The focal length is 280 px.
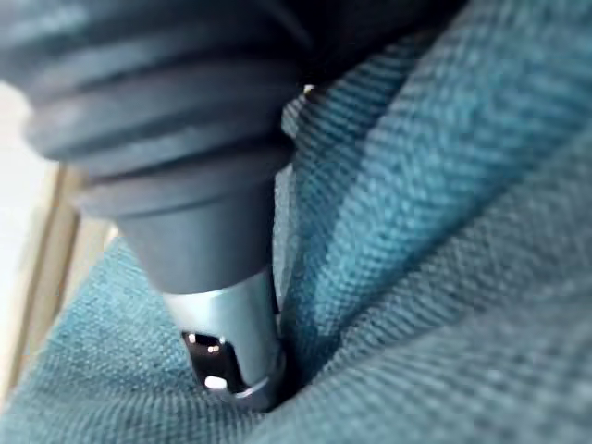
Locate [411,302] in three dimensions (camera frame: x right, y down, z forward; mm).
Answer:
(31, 17, 69)

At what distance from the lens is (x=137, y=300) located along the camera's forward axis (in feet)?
0.329

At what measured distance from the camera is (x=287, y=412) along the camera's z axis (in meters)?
0.071

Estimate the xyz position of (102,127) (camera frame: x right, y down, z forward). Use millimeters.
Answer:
(-38, -21, 56)

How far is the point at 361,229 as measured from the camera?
7.2cm

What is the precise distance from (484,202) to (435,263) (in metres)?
0.017

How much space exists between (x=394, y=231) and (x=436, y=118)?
0.026 m

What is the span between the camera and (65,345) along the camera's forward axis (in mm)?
97

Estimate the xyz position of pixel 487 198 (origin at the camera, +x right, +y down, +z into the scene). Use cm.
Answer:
(4.4, -0.8, 6.1)

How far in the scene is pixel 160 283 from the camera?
82mm

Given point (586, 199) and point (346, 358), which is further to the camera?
point (346, 358)

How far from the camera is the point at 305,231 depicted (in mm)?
88

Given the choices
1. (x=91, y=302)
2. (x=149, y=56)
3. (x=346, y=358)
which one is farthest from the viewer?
(x=91, y=302)

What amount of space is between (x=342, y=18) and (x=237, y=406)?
0.107m

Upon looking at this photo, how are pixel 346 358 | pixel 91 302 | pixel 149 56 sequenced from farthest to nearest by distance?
pixel 91 302 > pixel 346 358 > pixel 149 56

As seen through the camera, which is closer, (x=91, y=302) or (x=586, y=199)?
(x=586, y=199)

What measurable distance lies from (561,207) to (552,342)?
28 mm

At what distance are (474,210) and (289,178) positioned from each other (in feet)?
0.169

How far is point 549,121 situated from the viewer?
5.3 centimetres

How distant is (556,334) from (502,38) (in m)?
0.055

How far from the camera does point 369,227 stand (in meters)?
0.070

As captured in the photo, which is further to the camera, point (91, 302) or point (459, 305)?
point (91, 302)

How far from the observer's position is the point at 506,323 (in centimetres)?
5.0
